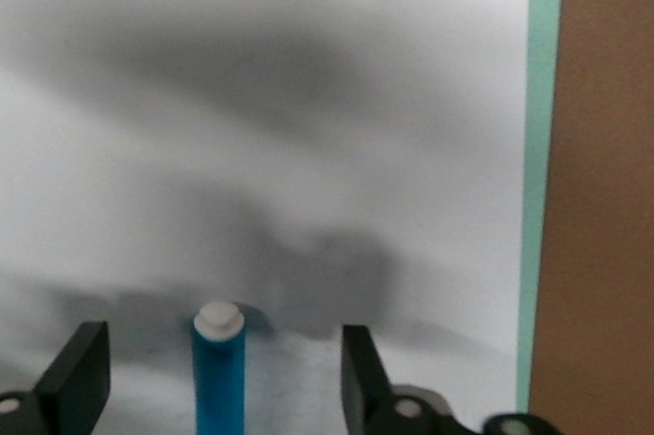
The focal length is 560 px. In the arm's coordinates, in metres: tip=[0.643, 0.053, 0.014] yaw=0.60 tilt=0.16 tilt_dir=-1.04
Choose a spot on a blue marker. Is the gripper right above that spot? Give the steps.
Blue marker: pixel (219, 337)
Going straight down, the gripper lands at: (229, 346)
Error right in the image: about -0.003 m
Error up in the image: about 0.003 m
Image right, in the arm's axes = (cos(yaw), sin(yaw)) = (cos(0.60), sin(0.60)) = (0.825, 0.565)
Image up, in the arm's axes = (-sin(yaw), cos(yaw)) = (-0.565, 0.825)
Move = error right * image right + error up * image up = -0.003 * (0.825, 0.565) + 0.003 * (-0.565, 0.825) = (-0.004, 0.001) m
New position = tip + move = (0.643, 0.053) + (-0.004, 0.001) = (0.639, 0.054) m
Length of the move = sqrt((-0.004)^2 + 0.001^2) = 0.004 m
Lined up (within 0.02 m)? 0.004 < 0.02, so yes
